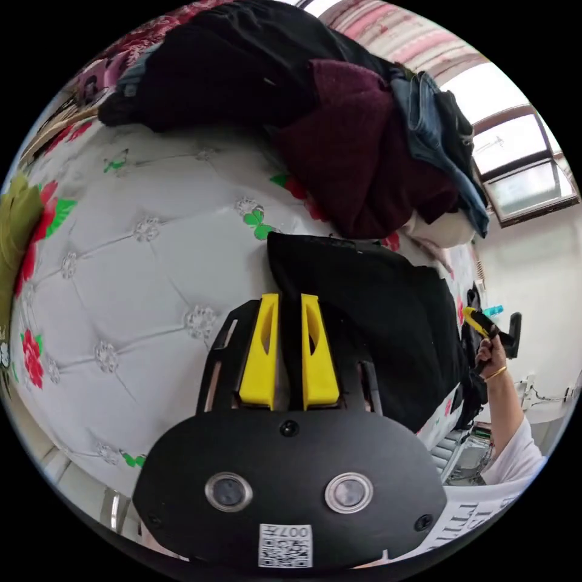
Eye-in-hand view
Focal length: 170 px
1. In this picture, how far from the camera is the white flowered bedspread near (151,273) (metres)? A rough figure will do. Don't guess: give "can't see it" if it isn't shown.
The white flowered bedspread near (151,273) is at a depth of 0.14 m.
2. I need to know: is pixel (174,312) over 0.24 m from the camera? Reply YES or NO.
NO.
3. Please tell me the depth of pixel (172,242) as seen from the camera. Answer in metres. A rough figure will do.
In this image, the depth of pixel (172,242) is roughly 0.15 m.
